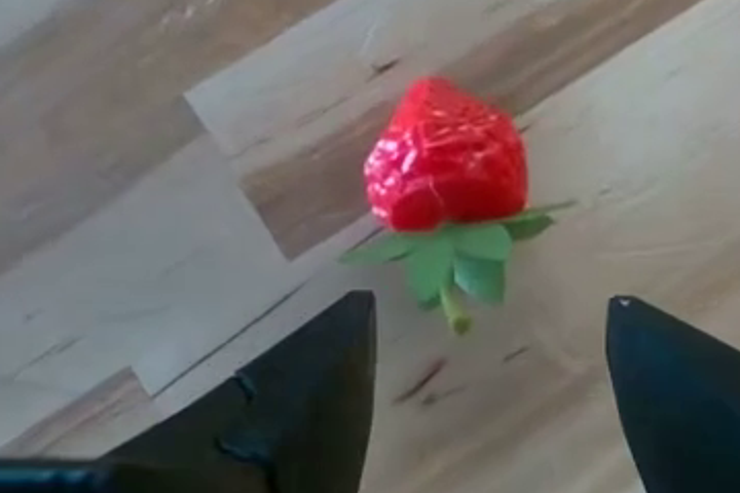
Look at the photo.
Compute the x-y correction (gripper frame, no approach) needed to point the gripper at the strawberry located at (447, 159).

left 0.6cm, up 2.4cm

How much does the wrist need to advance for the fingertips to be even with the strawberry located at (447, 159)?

1.8cm

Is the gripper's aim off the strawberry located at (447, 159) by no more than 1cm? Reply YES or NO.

NO

